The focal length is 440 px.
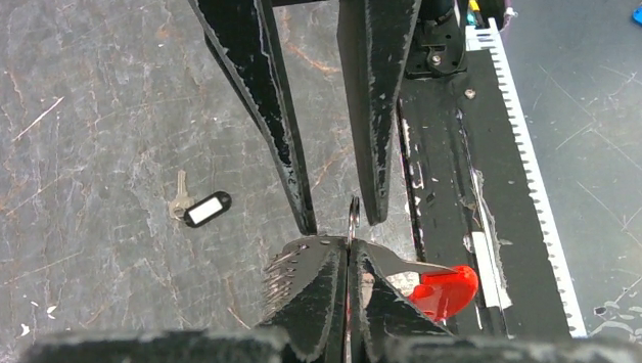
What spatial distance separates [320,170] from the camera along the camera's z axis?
446mm

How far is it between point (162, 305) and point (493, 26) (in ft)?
1.536

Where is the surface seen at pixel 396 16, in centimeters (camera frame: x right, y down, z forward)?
(1.8, -3.9, 10.5)

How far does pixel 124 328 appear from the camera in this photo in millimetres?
391

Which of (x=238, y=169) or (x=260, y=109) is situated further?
(x=238, y=169)

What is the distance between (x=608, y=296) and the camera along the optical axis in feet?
1.186

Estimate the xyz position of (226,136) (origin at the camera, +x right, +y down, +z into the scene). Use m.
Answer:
(-0.098, -0.047, 0.474)

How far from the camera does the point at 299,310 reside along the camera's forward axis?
8.9 cm

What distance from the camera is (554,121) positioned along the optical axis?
0.447 m

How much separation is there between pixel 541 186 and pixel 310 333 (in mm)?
402

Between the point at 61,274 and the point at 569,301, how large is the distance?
457 mm

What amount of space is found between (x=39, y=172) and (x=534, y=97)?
20.65 inches

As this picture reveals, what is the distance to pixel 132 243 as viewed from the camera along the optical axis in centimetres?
42.8

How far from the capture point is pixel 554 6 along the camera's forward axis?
52.0 cm

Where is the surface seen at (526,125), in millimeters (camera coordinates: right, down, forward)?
(215, -59, 448)

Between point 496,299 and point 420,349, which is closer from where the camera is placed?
point 420,349

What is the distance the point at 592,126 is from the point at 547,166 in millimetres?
73

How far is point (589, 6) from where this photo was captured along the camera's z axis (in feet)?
1.691

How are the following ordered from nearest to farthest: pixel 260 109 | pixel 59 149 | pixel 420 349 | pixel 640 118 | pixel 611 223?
pixel 420 349, pixel 260 109, pixel 611 223, pixel 640 118, pixel 59 149

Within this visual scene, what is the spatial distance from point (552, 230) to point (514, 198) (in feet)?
0.146

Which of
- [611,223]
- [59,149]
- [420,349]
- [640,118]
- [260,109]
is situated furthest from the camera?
[59,149]

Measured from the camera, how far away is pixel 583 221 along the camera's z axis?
39.4 cm

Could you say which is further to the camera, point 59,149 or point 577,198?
point 59,149
